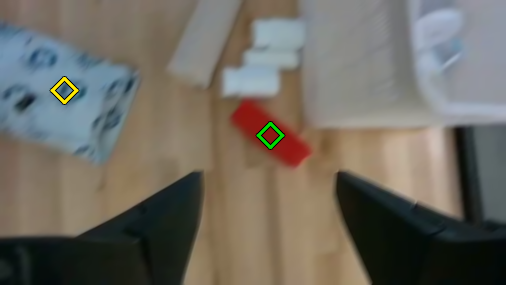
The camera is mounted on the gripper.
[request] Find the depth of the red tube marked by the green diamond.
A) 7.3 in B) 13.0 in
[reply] B) 13.0 in
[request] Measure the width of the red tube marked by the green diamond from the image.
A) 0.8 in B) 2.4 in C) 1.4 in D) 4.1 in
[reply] C) 1.4 in
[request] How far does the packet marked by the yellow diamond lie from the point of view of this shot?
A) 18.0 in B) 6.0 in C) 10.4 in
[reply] C) 10.4 in
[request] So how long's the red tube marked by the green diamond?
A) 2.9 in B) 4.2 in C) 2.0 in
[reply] B) 4.2 in
